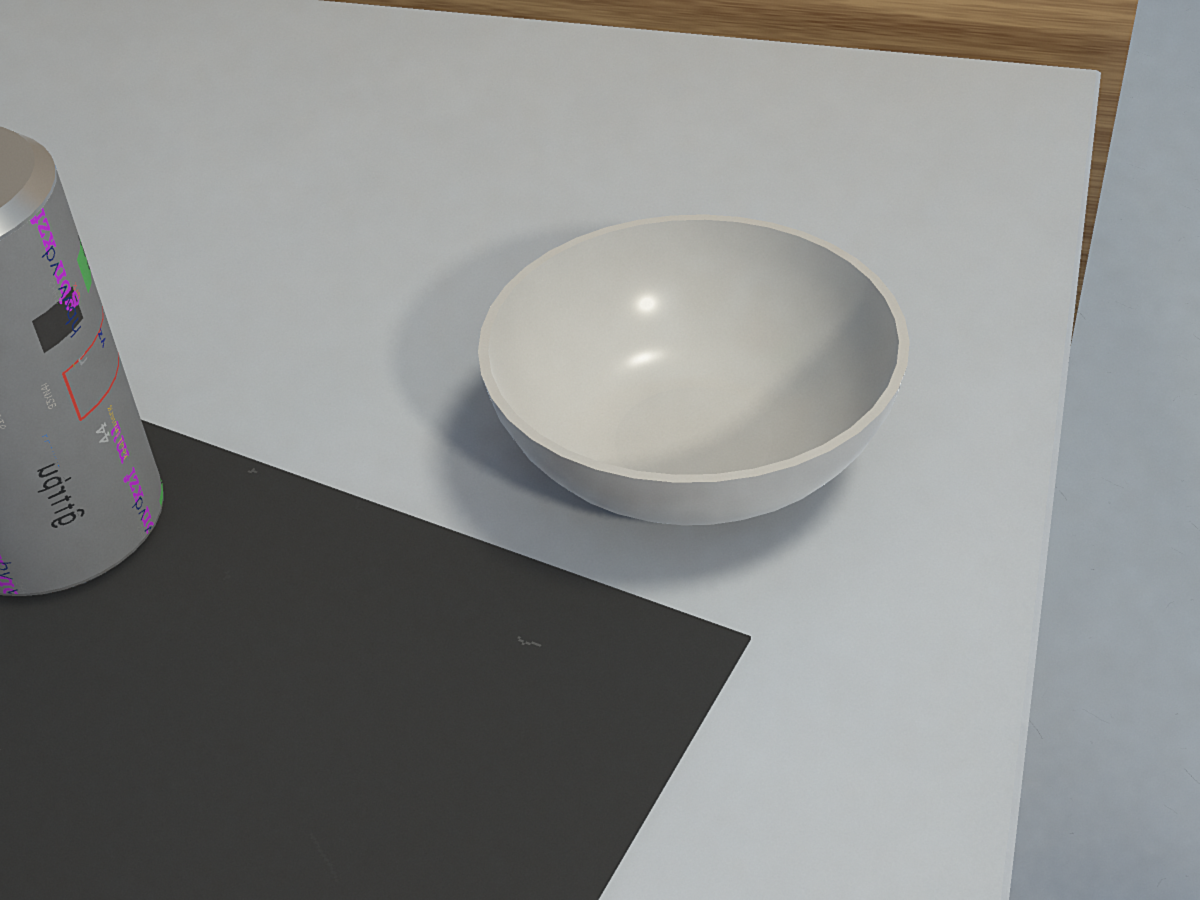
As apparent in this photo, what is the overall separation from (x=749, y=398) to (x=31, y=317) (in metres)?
0.217

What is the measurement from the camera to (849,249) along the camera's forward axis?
21.87 inches

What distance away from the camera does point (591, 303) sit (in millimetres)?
498

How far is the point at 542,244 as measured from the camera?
568 millimetres

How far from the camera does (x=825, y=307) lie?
19.15 inches

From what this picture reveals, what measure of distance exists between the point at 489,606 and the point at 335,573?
0.048 m

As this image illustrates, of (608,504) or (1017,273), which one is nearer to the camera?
(608,504)

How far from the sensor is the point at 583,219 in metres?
0.579

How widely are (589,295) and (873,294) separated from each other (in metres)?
0.092

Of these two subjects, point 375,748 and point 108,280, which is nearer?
point 375,748

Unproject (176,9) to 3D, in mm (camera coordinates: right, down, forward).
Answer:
(-200, -208, 727)

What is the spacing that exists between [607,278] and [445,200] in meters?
0.120

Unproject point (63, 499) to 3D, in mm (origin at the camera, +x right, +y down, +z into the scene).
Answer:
(-148, 14, 424)

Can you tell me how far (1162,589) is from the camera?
1.467 metres

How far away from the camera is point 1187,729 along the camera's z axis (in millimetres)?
1346

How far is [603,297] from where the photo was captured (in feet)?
1.640

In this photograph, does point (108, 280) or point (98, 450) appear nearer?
point (98, 450)
